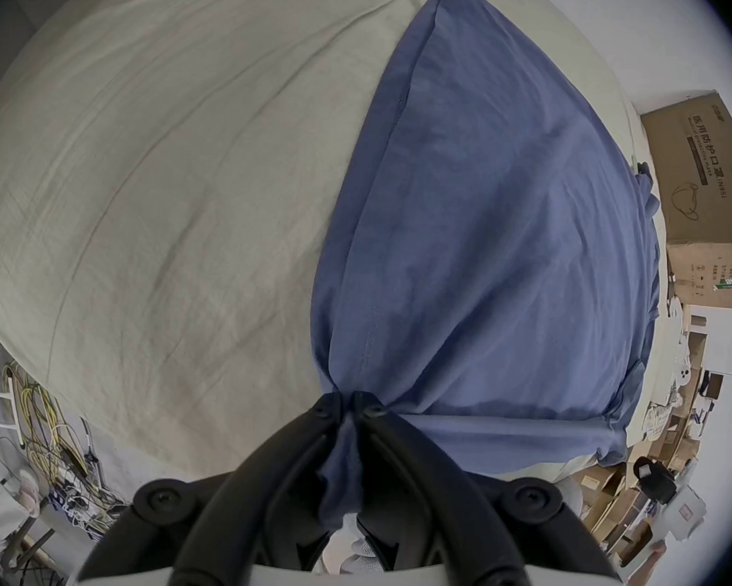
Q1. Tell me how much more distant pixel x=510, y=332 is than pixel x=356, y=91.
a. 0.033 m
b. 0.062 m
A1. a

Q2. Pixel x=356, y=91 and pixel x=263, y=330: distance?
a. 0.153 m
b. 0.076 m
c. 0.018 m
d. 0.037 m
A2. a

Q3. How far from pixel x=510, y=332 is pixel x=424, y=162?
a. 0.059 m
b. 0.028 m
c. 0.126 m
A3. c

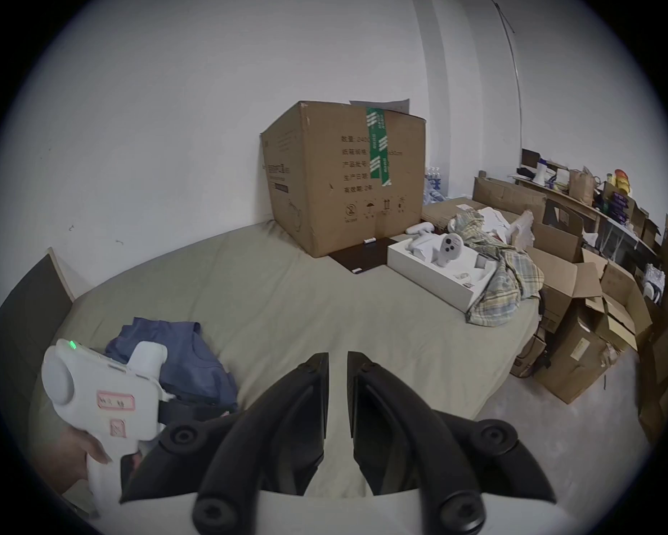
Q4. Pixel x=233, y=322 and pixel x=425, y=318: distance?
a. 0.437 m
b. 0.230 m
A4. a

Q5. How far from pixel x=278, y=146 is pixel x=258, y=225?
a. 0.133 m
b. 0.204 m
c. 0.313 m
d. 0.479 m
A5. d

